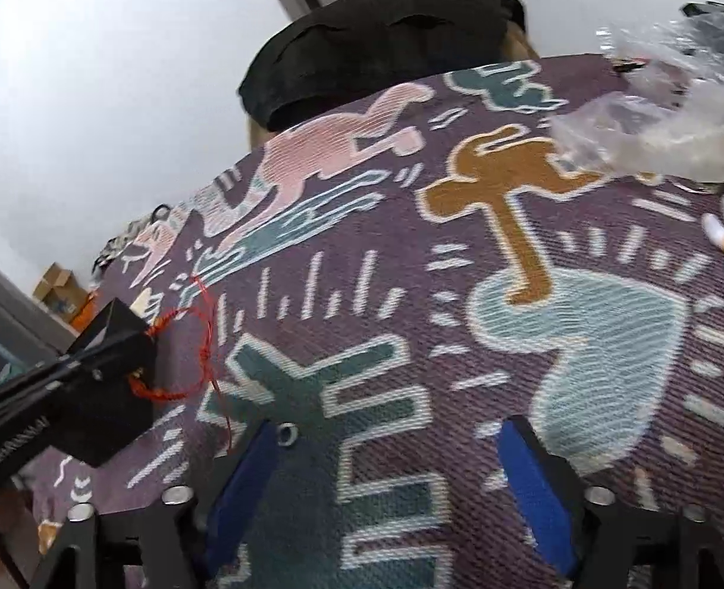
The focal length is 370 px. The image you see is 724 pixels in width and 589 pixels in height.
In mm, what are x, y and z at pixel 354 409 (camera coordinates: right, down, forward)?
(-4, 57, 176)

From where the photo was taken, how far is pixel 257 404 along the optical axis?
20.7 centimetres

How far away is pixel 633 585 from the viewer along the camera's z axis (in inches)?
2.76

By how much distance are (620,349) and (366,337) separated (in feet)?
0.433

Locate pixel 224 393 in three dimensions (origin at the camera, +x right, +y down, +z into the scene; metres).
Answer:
(-0.092, 0.064, 0.226)

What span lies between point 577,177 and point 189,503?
0.871ft

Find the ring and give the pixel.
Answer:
(288, 433)

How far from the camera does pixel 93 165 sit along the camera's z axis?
1471mm

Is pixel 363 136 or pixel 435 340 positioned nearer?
pixel 435 340

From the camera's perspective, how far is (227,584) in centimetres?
13.6

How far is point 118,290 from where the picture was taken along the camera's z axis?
0.465 meters

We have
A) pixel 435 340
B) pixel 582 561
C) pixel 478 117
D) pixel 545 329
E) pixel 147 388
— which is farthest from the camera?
pixel 478 117

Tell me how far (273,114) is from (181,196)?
1.456 meters

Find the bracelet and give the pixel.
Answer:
(188, 333)

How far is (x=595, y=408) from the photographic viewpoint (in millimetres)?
123

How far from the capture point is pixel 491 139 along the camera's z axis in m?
0.276

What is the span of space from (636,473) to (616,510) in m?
0.071

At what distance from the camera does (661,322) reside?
12.8cm

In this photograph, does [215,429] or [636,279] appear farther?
[215,429]
